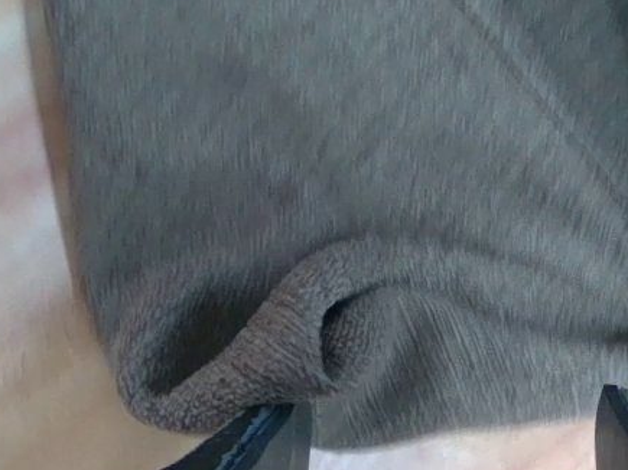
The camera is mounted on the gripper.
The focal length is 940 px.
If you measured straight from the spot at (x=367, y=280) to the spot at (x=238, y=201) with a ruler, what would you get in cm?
2.9cm
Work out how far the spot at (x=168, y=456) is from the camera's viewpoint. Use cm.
17.7cm
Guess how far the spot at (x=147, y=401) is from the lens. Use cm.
16.8cm
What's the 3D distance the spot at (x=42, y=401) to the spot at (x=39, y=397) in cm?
0.1cm
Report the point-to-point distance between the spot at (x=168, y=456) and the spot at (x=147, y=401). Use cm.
1.5cm
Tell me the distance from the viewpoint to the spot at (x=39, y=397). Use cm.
16.8cm
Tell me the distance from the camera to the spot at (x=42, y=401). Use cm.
16.8cm
